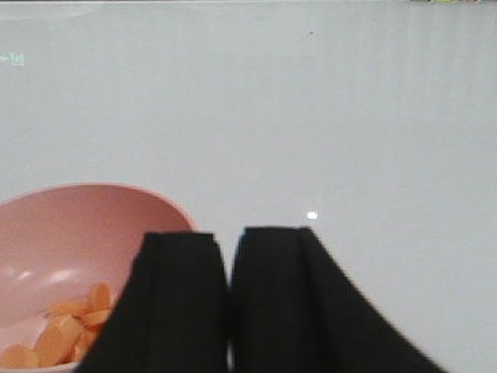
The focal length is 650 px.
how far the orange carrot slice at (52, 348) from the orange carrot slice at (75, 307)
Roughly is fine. 0.03 metres.
